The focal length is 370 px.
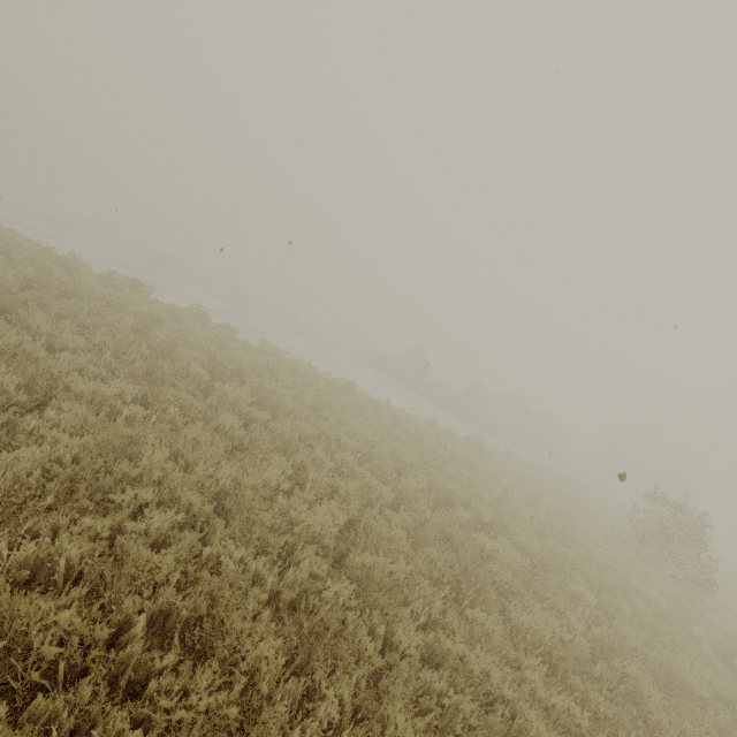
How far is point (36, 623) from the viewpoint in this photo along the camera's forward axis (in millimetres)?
2629

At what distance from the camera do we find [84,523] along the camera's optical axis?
379cm

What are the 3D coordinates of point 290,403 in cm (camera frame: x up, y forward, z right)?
(-91, 952, -201)

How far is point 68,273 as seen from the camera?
11445 millimetres

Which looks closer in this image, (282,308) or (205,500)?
(205,500)

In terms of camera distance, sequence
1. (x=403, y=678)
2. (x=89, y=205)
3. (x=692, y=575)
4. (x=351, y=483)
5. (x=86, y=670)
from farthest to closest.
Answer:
(x=89, y=205) → (x=692, y=575) → (x=351, y=483) → (x=403, y=678) → (x=86, y=670)

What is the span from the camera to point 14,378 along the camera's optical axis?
16.2ft

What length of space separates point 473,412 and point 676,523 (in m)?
16.1

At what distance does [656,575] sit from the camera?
11422mm

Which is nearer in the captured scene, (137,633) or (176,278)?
(137,633)

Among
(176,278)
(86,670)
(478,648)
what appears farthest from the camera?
(176,278)

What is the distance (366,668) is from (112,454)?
3982 millimetres

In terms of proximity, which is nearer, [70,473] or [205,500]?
[70,473]

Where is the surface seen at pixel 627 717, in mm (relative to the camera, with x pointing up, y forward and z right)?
(-4568, 4816, 3379)

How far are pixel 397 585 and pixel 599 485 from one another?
29.6 m

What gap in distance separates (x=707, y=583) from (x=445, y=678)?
14088 millimetres

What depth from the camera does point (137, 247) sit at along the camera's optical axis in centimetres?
2408

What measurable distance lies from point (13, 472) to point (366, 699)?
4.28m

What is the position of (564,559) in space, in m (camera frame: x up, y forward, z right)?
(-4.77, 9.23, 4.92)

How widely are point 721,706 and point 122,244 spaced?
96.6 feet

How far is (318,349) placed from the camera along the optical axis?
2312cm

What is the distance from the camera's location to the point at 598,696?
4801 millimetres
